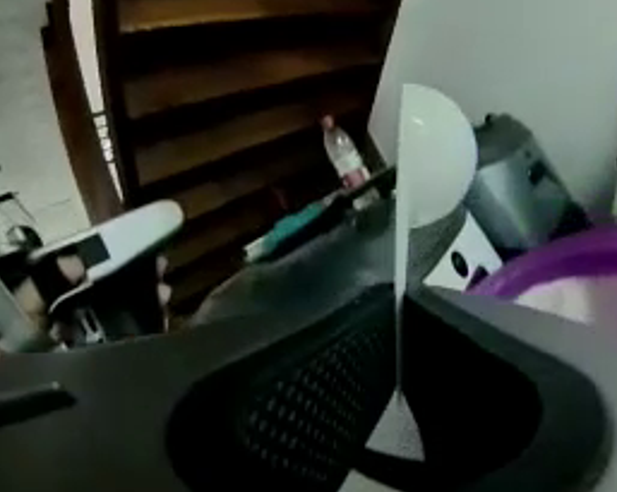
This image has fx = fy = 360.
Query: What depth does the camera see the spot at pixel column 584, row 166 at (mm)? Digits only.
Result: 1177
Query: How far is it from the spot at pixel column 507, row 133 over to the spot at pixel column 78, row 164 (mm)? Digits only.
Result: 1619
Query: Is the spot at pixel column 157, row 241 more in the foreground than the spot at pixel column 198, row 224? (Y/N)
Result: Y
Query: Let me know the depth of the spot at pixel column 440, row 236. (in mm) Digits only.
Result: 634
Query: depth from camera for the spot at pixel column 198, row 279
(in mm) Digits only.
Result: 1950
